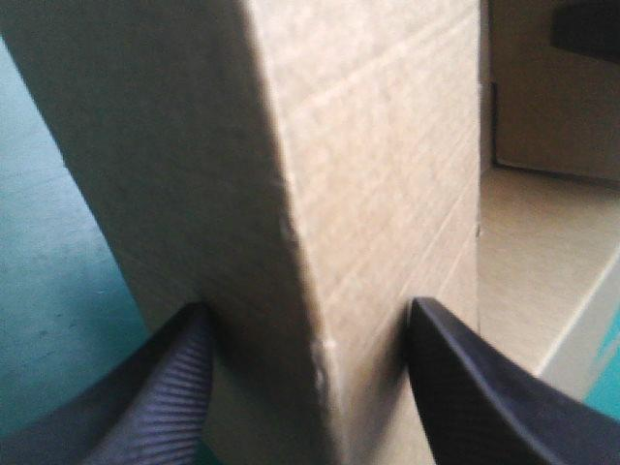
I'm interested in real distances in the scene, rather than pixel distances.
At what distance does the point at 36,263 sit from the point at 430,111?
29.2cm

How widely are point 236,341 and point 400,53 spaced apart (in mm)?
75

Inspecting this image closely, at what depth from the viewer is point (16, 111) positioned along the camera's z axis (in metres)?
0.337

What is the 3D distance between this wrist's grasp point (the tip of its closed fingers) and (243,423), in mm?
49

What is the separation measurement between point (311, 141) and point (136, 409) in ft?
0.160

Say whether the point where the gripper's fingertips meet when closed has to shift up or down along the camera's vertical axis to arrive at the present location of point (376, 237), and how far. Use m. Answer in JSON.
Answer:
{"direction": "up", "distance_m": 0.025}

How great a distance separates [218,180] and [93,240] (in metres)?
0.283

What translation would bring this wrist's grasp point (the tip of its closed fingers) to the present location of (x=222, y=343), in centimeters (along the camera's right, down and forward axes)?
(-2.3, 0.3, 0.4)

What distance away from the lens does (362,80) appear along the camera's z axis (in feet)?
0.285

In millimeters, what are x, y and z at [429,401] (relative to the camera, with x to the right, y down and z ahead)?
(26, 41, 102)

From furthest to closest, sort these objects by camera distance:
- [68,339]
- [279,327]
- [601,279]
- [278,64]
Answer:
1. [68,339]
2. [601,279]
3. [279,327]
4. [278,64]

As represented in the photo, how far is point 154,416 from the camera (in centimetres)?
7.9

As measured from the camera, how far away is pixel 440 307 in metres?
0.109

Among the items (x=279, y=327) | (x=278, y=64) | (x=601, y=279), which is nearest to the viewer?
(x=278, y=64)

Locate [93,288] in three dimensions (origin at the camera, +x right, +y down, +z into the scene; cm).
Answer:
(-14.3, 5.4, 32.6)

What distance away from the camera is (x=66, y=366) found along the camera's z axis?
1.005ft

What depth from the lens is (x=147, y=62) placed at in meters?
0.085

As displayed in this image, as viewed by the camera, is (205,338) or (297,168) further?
(205,338)

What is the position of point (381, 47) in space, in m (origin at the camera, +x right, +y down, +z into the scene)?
(0.014, -0.030, 0.090)

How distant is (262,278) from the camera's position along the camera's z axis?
0.090m

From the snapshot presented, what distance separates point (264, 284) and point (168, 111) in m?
0.037

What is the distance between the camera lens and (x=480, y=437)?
0.075 metres

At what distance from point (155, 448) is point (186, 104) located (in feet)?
0.187

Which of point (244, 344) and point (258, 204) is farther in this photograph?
point (244, 344)

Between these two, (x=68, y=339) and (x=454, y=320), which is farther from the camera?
(x=68, y=339)

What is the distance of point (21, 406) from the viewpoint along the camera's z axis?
29.1 cm

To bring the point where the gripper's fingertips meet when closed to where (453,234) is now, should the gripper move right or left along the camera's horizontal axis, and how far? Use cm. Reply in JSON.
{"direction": "right", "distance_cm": 4.4}
